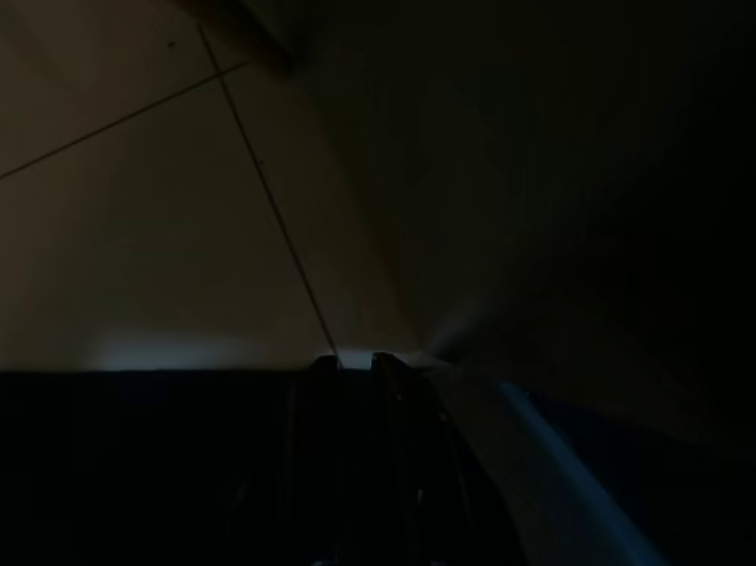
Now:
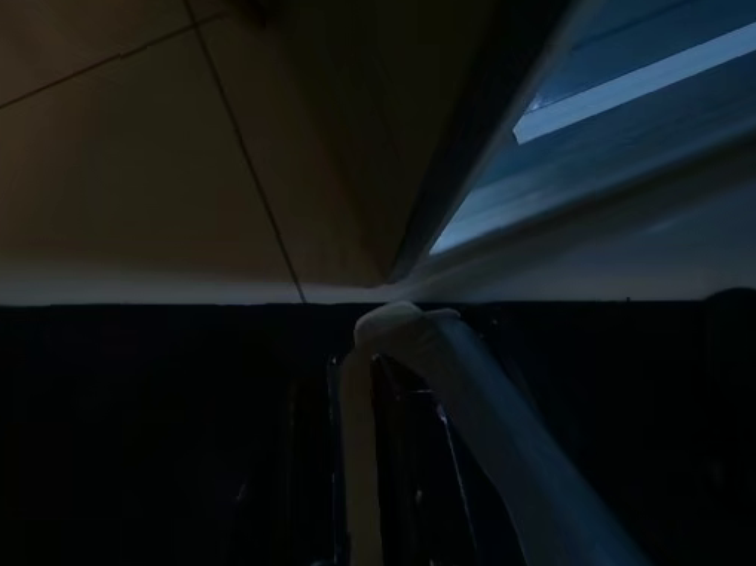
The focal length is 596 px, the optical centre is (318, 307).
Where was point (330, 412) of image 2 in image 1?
on the gripper
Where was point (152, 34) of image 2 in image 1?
[175, 87]
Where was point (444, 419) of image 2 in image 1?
on the gripper
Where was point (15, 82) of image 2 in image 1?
[38, 139]
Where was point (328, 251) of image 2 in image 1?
[365, 314]
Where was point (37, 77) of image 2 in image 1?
[60, 134]
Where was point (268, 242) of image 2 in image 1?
[303, 306]
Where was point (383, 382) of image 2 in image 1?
on the gripper
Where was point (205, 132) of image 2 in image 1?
[235, 191]
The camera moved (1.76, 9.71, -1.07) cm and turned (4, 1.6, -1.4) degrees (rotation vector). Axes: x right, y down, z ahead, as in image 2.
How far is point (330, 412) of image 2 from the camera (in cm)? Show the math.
In image 1: it moves with the camera, so can't triangulate
Estimated depth ≈ 9.3 cm
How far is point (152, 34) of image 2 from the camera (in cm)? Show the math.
In image 1: (175, 87)
Lens distortion: small
Without the rotation = (175, 87) rotated by (-4, -1.6, 1.4) degrees = (166, 128)
Parallax in y = 128 - 34 = 94 px
Pixels from centre = 128 - 307 = -179 px
Depth = (focal length · move down - pixels from centre · move ahead) / parallax = (596 · 9.71 - (-179) · (-1.07)) / 94 = (5787.16 - 191.53) / 94 = 5595.63 / 94 = 59.5 cm
